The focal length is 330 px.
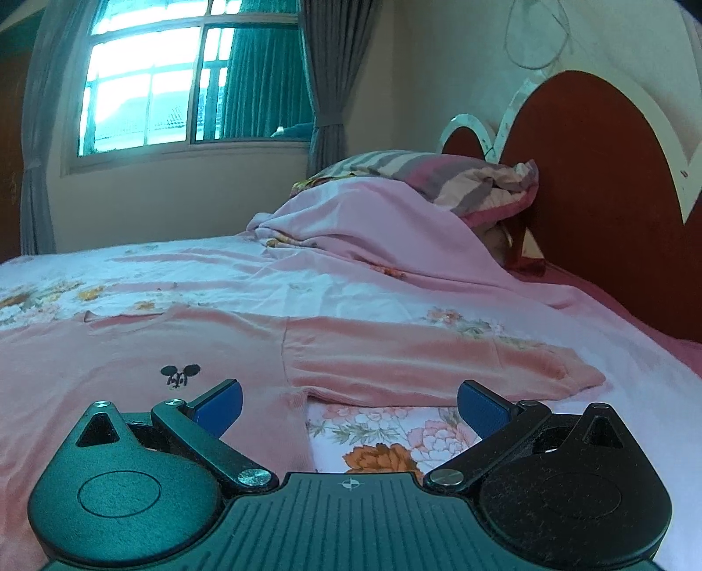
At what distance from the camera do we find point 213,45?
1.479m

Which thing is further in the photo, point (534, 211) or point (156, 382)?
point (534, 211)

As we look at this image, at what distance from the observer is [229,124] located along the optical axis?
171.9 cm

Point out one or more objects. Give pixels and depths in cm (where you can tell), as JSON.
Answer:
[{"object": "window", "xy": [184, 75]}, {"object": "rumpled pink blanket", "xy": [351, 220], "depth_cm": 68.2}, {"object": "red headboard", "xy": [592, 198], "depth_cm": 60.4}]

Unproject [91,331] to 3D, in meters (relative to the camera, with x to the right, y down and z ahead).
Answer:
(-0.379, 0.040, 0.365)

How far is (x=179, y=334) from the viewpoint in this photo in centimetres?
38.2

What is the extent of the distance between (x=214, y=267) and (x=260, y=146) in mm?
1286

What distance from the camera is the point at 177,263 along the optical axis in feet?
2.381

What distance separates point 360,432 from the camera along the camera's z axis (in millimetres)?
257

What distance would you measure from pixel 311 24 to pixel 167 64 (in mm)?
930

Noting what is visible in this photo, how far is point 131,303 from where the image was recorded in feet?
1.574

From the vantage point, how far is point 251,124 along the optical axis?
1.773m

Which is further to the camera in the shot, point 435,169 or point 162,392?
point 435,169

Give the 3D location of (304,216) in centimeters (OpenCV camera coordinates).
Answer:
(-11.4, -21.2, 76.3)

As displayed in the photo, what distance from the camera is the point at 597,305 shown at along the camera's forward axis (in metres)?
0.505

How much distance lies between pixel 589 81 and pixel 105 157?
2.239 m

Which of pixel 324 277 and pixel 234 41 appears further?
pixel 234 41

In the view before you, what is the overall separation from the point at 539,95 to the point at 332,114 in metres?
1.255
